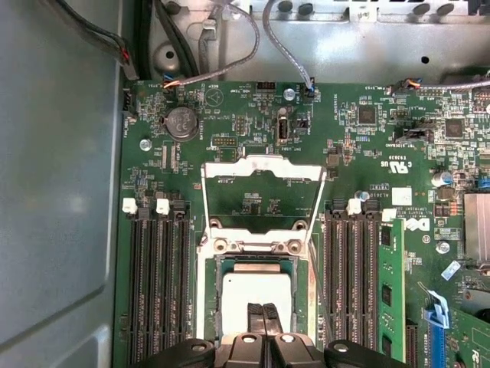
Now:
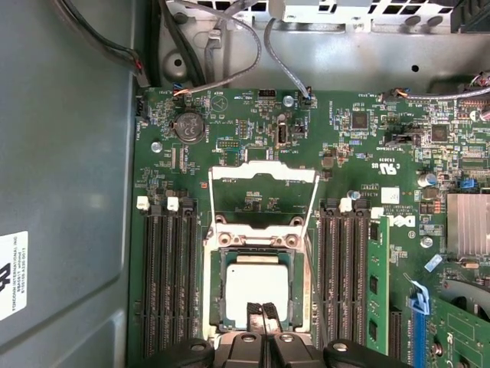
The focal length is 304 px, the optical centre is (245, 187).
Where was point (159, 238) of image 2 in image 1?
[148, 245]
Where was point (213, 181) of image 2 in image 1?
[207, 179]
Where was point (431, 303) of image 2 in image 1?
[451, 316]
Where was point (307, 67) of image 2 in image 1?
[308, 59]
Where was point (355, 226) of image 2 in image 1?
[364, 230]
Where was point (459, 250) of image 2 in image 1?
[480, 256]
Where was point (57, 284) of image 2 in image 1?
[22, 299]
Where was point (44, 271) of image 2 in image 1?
[2, 283]
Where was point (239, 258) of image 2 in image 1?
[236, 267]
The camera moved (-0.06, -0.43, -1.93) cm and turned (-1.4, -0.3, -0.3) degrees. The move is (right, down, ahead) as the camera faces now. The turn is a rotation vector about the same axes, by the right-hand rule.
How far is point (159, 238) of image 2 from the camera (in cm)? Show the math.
Match in image 1: (148, 245)
Lens distortion: small
Without the rotation = (148, 245) rotated by (1.4, 0.3, 0.3) degrees = (150, 237)
Disparity in x = 150 - 159 = -9 px, too small to triangulate
Depth by eye ≈ 21.2 cm
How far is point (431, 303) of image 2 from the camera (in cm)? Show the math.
Match in image 1: (451, 316)
Lens distortion: small
Without the rotation = (451, 316) rotated by (1.4, 0.3, 0.3) degrees = (451, 309)
Disparity in x = 451 - 431 = 20 px
Pixels from centre = 451 - 245 = 206 px
Depth = (focal length × move right - pixels from centre × move ahead) / disparity = (304 × (-0.06) - 206 × (-1.93)) / 20 = (-18.24 - (-397.58)) / 20 = 379.34 / 20 = 19.0 cm
